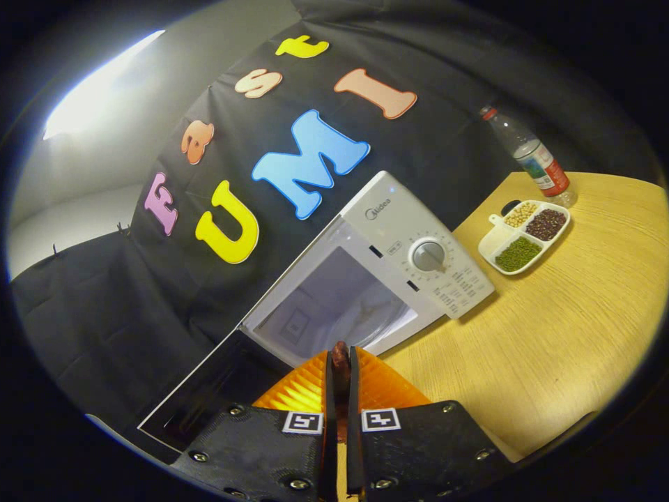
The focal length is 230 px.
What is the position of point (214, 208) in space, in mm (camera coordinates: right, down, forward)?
(-491, -201, 829)

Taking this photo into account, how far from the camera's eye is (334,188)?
702 mm

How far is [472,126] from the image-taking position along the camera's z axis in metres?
0.535

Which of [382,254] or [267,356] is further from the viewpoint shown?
[267,356]

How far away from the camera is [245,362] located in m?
0.325

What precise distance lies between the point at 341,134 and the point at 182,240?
85.9 centimetres

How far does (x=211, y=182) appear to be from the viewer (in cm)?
80.9

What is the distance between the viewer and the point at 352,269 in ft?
0.984

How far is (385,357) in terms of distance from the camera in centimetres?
34.6

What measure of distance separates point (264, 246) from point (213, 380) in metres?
0.613

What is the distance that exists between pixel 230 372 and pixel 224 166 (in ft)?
2.721

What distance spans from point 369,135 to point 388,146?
0.243ft

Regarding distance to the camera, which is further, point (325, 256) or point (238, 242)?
point (238, 242)

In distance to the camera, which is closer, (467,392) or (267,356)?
(467,392)

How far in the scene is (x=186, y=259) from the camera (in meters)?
0.920

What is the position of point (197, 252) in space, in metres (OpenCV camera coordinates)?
(-0.614, 0.003, 0.895)

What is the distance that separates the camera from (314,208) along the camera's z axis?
0.732m

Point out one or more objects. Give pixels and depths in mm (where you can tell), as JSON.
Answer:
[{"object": "plastic water bottle", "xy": [534, 160]}, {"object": "orange fluted food dish", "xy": [300, 390], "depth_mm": 86}, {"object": "wooden table", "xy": [572, 321]}, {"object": "white microwave", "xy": [408, 231], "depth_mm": 246}, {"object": "round knob", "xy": [428, 255], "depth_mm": 249}]
